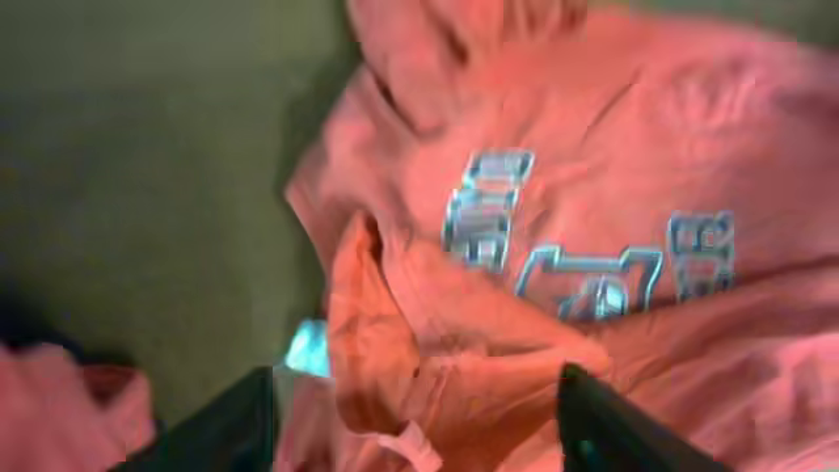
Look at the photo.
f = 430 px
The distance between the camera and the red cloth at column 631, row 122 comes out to 12.3 inches.
